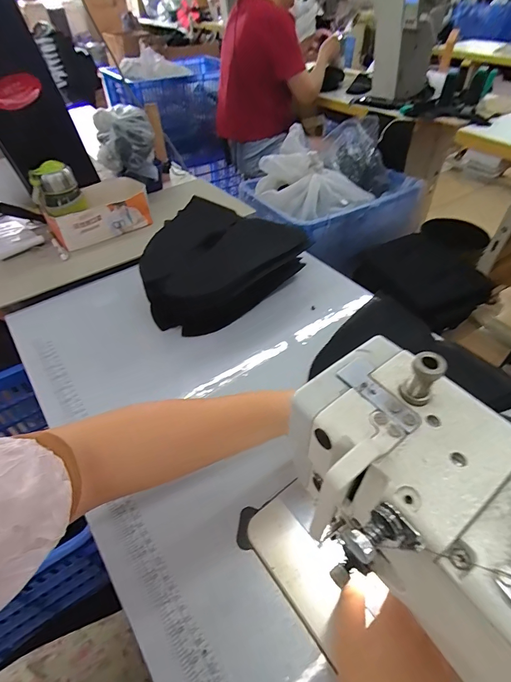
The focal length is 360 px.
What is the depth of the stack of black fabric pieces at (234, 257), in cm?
62.0
